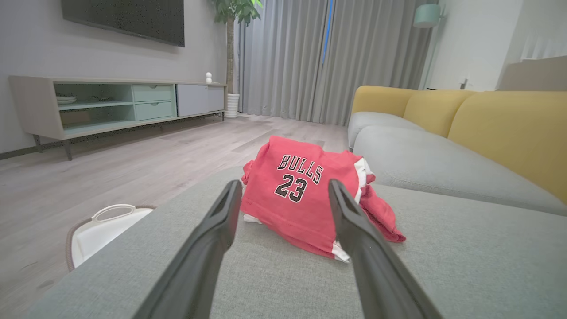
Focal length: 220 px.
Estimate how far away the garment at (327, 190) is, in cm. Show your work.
Real size ≈ 14.1 cm
Edge pixels: (311, 252), (337, 153)
Size in the image = √((337 − 311)² + (252 − 153)²) = 102 px
Distance = focal length × real size ÷ size in the image = 220 × 14.1 ÷ 102 = 30.4 cm
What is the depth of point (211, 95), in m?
2.563
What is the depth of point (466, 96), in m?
1.428
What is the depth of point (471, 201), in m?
0.440
